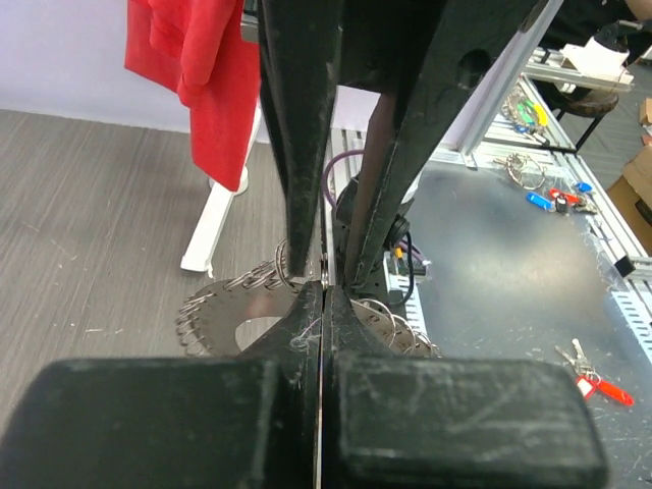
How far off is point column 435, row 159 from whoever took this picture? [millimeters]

Point column 435, row 159 is at a depth of 774 millimeters.

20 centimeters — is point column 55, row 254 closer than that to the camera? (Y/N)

N

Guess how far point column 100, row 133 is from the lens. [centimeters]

Along the camera's viewing axis, point column 100, row 133 is 64.8 centimeters out.

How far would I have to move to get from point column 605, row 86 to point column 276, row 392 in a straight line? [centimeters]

Between point column 605, row 86 and point column 276, row 392, the distance is 144.5 centimeters.

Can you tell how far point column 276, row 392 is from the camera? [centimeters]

The depth of point column 276, row 392 is 3.8 centimeters.

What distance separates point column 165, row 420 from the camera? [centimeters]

Relative to the camera, point column 165, row 420 sits at a depth of 3.2 centimeters.

